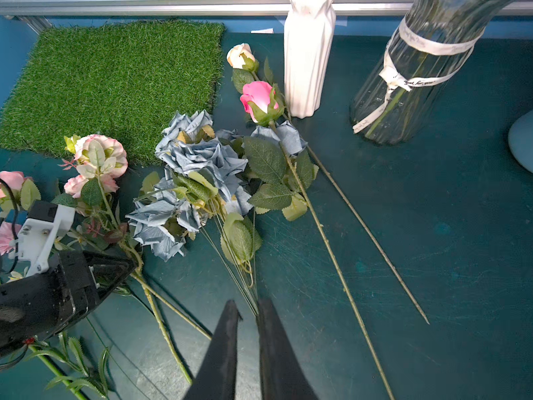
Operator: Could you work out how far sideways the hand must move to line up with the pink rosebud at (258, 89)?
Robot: 18 mm right
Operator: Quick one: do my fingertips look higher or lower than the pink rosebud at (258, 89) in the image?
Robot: Lower
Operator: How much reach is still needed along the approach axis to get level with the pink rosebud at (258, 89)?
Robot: Approximately 268 mm
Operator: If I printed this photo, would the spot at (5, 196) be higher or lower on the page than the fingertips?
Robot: Higher
